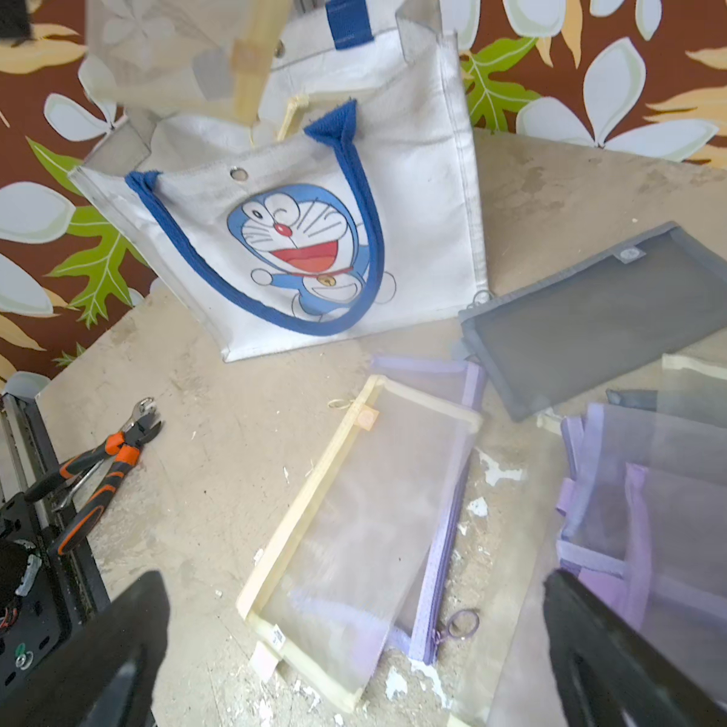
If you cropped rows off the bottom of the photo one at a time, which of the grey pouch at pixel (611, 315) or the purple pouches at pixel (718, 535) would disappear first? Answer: The purple pouches
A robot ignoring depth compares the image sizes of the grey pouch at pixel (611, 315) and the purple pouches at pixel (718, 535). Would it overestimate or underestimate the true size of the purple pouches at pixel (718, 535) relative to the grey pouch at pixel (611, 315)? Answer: Overestimate
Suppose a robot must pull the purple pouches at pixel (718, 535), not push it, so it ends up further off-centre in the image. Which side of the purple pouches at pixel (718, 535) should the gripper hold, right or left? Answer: Right
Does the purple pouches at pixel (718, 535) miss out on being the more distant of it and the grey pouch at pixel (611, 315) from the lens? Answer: Yes
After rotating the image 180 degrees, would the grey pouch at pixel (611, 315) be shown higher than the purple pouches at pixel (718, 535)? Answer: No
